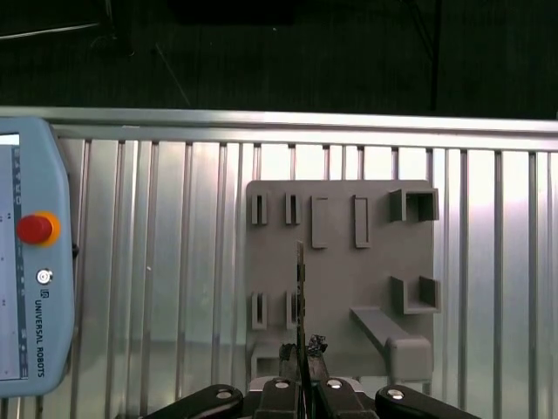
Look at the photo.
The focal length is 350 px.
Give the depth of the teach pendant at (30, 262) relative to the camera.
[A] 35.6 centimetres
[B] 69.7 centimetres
[A] 35.6 centimetres
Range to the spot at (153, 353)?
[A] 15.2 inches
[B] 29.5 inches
[A] 15.2 inches
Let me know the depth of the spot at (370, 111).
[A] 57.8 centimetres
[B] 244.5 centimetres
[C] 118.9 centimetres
[C] 118.9 centimetres
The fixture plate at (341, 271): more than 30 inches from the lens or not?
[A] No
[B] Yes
[A] No
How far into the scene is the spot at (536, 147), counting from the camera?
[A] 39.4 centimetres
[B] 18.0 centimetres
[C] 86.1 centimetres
[A] 39.4 centimetres
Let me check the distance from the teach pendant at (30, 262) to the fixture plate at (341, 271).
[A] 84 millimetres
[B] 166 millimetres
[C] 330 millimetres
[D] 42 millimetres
[C] 330 millimetres
